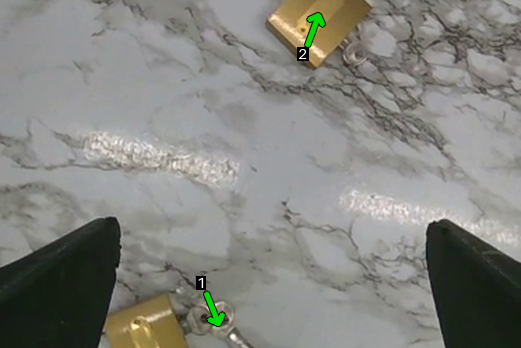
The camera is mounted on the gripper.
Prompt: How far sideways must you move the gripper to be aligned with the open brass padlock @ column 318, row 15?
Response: 2.5 centimetres right

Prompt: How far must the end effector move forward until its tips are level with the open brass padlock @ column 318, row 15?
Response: about 25.3 centimetres

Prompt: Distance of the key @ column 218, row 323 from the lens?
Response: about 37.7 centimetres

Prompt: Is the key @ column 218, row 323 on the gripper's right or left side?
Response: left

